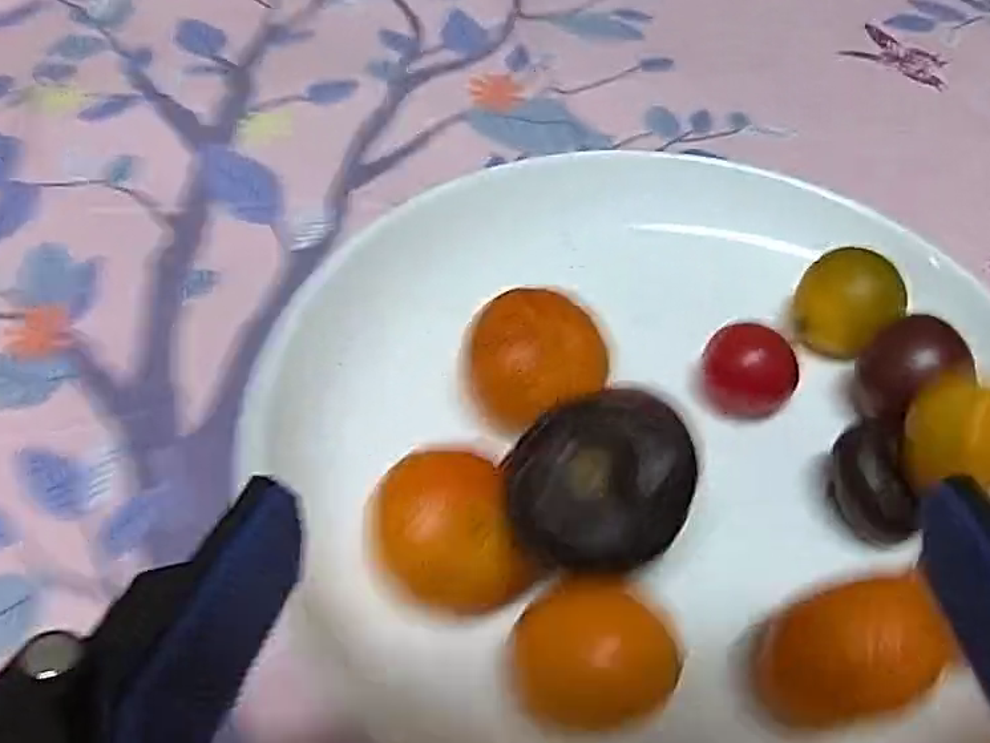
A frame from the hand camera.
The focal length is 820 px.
Teleop here, how wide is the biggest dark fruit seen at (602, 480) so I can set the jaws, in meters?
=> 0.044 m
Can you tell how far the round brown fruit seen at (868, 485) is from the camera, in meters?
=> 0.214 m
Hey, which is nearer the camera, the yellow fruit seen at (853, 294) or the biggest dark fruit seen at (602, 480)?
=> the biggest dark fruit
